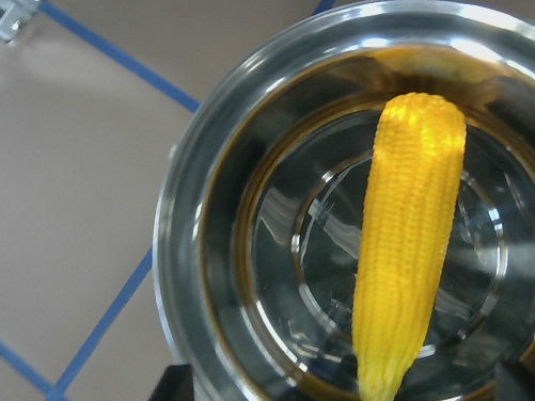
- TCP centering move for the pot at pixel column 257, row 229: left: 4 cm, up: 2 cm
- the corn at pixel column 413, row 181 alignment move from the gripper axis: right: 5 cm, up: 5 cm
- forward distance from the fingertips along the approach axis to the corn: 11 cm
